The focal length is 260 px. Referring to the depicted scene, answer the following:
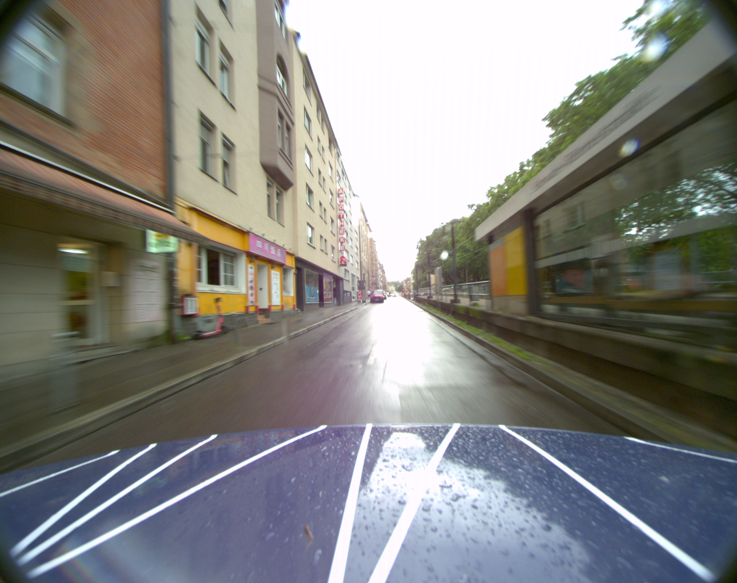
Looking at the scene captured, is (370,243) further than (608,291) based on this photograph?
Yes

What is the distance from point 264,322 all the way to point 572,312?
11.0 metres

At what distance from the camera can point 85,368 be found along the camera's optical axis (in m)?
4.93

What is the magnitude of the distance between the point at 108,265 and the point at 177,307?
5.74ft

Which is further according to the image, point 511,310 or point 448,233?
point 448,233

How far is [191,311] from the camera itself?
740 centimetres

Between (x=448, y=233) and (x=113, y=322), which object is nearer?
(x=113, y=322)

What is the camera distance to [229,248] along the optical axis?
9478 millimetres

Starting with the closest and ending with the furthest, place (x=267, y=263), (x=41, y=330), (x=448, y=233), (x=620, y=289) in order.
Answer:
(x=620, y=289)
(x=41, y=330)
(x=267, y=263)
(x=448, y=233)

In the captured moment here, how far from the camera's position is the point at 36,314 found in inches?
172

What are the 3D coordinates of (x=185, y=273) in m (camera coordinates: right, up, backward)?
(-5.32, 0.59, -7.47)

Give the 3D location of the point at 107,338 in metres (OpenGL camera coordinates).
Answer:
(-5.80, -0.96, -5.73)

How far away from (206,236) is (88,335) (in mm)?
3938

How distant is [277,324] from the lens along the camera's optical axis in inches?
483

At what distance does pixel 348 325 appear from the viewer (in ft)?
42.8

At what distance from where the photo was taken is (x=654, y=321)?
3.06 metres

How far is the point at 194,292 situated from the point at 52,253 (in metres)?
3.25

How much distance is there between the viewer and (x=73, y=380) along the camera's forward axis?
4542 millimetres

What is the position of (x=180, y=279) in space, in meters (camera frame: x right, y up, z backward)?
(-5.32, 0.40, -7.26)

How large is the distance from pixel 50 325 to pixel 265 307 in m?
7.75

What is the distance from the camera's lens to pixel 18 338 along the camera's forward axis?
4136 millimetres

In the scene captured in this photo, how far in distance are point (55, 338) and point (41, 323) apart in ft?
1.05

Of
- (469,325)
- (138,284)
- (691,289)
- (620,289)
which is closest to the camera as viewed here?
(691,289)
